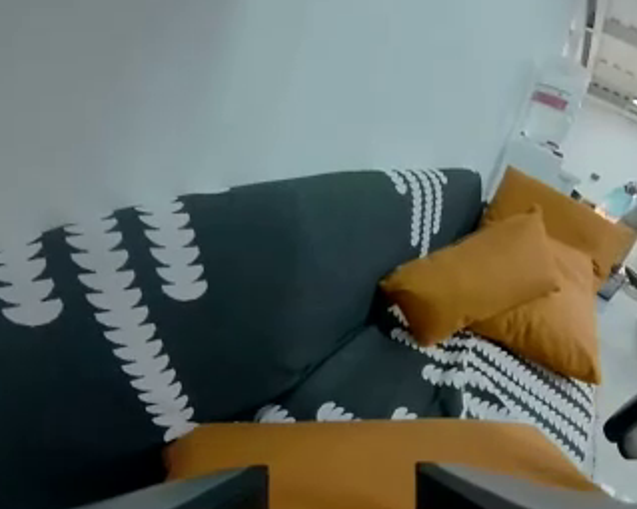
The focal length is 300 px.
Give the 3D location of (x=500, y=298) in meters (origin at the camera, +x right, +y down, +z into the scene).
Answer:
(0.345, 0.074, 0.510)

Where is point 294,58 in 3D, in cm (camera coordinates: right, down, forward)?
(-3.2, -24.9, 36.2)

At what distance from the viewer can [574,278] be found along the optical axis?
648 mm

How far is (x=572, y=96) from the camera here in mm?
1162

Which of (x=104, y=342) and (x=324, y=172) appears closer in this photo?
(x=104, y=342)

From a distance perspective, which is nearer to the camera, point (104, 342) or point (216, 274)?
point (104, 342)

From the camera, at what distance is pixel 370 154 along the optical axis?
57.1cm

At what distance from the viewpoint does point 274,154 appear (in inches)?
15.92

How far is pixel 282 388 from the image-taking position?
0.417 metres

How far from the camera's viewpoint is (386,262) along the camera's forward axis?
0.591 metres

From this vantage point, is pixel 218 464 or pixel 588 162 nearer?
pixel 218 464

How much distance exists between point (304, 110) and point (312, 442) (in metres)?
0.407

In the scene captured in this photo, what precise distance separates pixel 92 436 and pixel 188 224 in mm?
220

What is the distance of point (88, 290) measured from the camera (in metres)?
0.215

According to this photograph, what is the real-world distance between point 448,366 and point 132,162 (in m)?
0.564

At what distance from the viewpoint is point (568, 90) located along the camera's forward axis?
116.7cm

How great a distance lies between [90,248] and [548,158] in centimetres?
179.9

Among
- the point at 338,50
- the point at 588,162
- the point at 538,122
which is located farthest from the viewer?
the point at 588,162

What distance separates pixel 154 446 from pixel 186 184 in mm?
284

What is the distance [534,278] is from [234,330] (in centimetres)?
55.0

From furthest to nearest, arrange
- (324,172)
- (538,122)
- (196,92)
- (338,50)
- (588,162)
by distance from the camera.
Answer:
(588,162), (538,122), (324,172), (338,50), (196,92)

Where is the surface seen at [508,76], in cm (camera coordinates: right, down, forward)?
(72.0, -73.4, 101.3)

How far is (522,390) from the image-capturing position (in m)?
0.478
